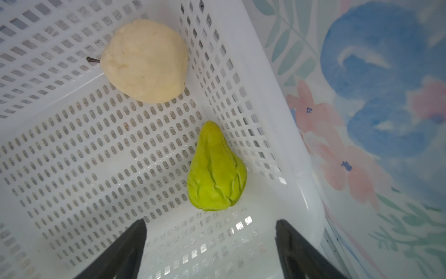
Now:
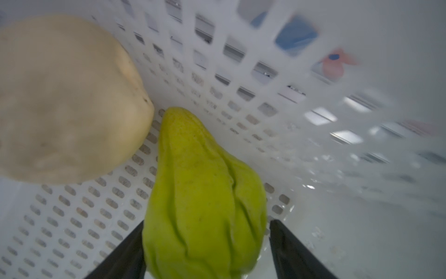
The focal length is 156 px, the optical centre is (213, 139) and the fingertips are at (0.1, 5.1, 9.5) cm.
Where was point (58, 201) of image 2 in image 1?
[115, 96]
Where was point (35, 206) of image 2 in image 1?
[100, 91]
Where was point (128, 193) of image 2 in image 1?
[152, 118]
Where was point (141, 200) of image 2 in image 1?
[157, 126]
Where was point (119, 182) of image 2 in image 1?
[149, 109]
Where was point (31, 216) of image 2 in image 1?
[95, 96]
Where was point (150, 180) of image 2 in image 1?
[167, 118]
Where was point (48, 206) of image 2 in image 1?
[108, 96]
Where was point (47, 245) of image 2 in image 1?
[94, 117]
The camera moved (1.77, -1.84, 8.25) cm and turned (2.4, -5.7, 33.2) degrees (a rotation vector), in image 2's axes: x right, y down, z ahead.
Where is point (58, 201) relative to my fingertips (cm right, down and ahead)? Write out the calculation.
Match in image 1: (115, 96)
Lens distortion: small
With the camera's turn undone = (115, 96) rotated by (-2.4, 5.7, -33.2) degrees = (130, 157)
Shift in x = 130 - 58 = 72 px
Pixels from centre = 130 - 213 = -83 px
Depth = (focal length * move right - pixels from centre * move ahead) / shift = (156 * 1.77 - (-83) * 8.25) / 72 = (276.12 - (-684.75)) / 72 = 960.87 / 72 = 13.3 cm
Right of the camera: about -13.2 cm
Down from the camera: about 4.9 cm
From the fingertips = (right, down, depth) - fingertips = (-13.2, 4.9, 13.3) - (0.1, 5.1, 9.5) = (-13.3, -0.2, 3.8) cm
Would closing now pinch that exact spot? no
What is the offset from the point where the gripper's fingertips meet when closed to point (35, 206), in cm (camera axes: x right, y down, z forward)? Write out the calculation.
Match in image 1: (100, 91)
Lens distortion: small
With the camera's turn undone = (100, 91) rotated by (-2.4, 5.7, -33.2) degrees = (117, 161)
Shift in x = 117 - 35 = 82 px
Pixels from centre = 117 - 213 = -96 px
Depth = (focal length * move right - pixels from centre * move ahead) / shift = (156 * 1.77 - (-96) * 8.25) / 82 = (276.12 - (-792)) / 82 = 1068.12 / 82 = 13.0 cm
Right of the camera: about -14.8 cm
Down from the camera: about 5.2 cm
From the fingertips = (right, down, depth) - fingertips = (-14.8, 5.2, 13.0) - (0.1, 5.1, 9.5) = (-14.9, 0.1, 3.5) cm
Would closing now pinch that exact spot? no
